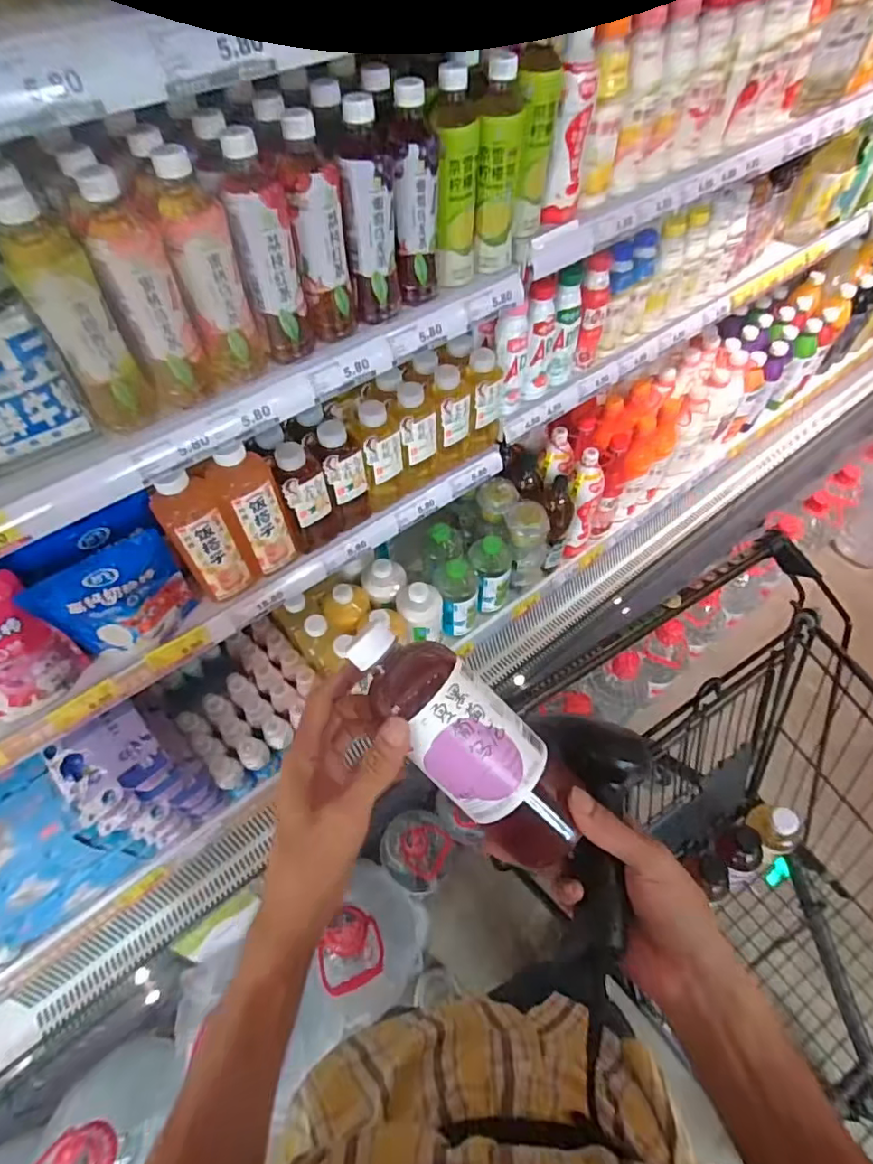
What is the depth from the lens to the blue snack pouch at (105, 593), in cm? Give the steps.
Opposite edges: (26, 611), (165, 539)
Physical size parallel to the image plane ~ 20.4 cm
Size in pixels = sqrt((165 - 26)**2 + (611 - 539)**2) = 157 px
Focal length ~ 550 px
Depth = focal length * physical size / size in pixels = 550 * 20.4 / 157 = 71.5 cm
